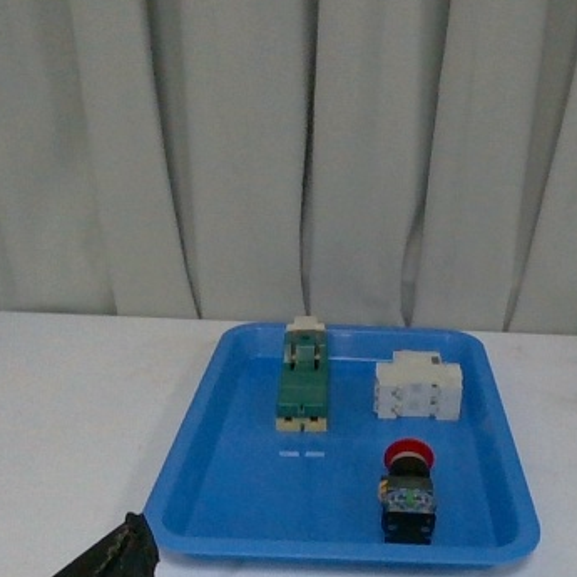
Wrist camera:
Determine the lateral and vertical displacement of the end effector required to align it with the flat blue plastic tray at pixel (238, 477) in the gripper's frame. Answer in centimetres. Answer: left 10.0 centimetres, then down 25.8 centimetres
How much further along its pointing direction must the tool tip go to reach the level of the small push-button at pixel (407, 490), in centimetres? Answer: 28.6 centimetres
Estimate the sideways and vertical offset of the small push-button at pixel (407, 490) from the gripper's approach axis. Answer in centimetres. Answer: right 2.8 centimetres, then down 22.3 centimetres
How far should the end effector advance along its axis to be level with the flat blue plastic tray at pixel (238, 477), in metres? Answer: 0.345 metres
